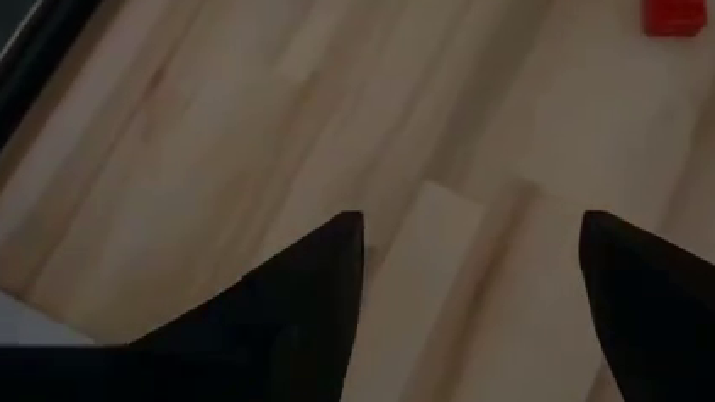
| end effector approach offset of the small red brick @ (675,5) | 24.5 cm |
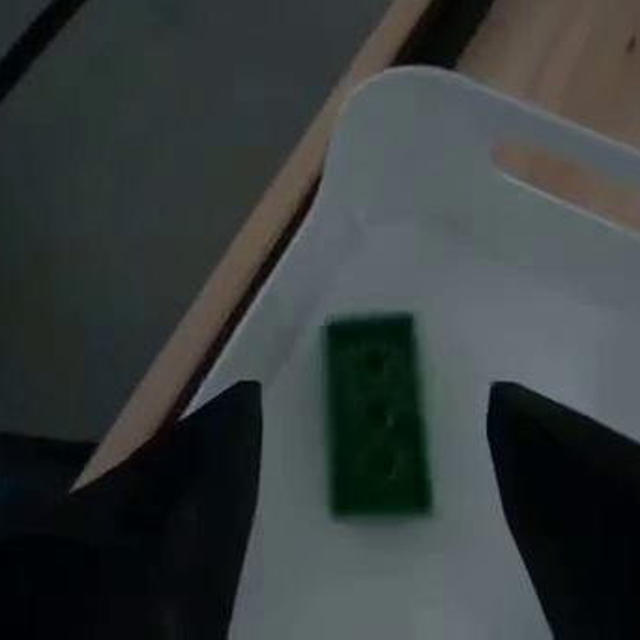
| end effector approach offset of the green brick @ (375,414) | 6.7 cm |
